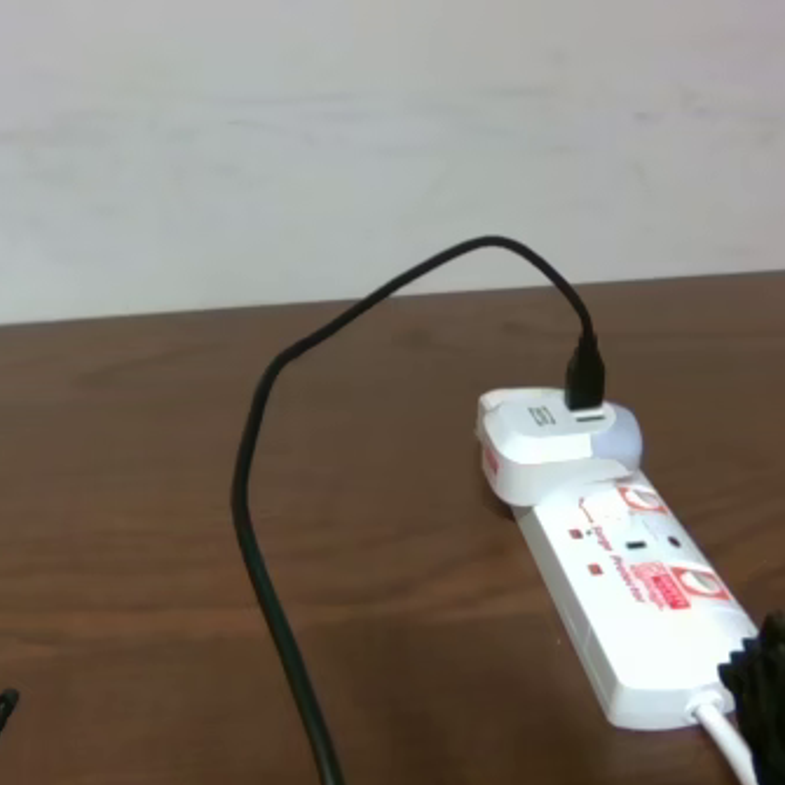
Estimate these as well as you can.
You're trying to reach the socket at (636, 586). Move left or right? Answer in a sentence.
Relative to the gripper, the socket at (636, 586) is on the right.

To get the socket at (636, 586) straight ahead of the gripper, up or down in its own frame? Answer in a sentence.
In the gripper frame, the vertical direction toward the socket at (636, 586) is down.

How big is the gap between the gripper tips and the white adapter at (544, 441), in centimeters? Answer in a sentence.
The gap from the gripper tips to the white adapter at (544, 441) is around 26.6 centimeters.

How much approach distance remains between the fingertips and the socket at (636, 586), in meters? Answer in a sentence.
Moving straight along its axis, the tool tip reaches the level of the socket at (636, 586) after 0.173 meters.

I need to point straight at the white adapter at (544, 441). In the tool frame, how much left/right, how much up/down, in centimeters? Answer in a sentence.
The alignment correction needed for the white adapter at (544, 441) in the gripper frame is 8.8 centimeters to the right and 8.1 centimeters down.

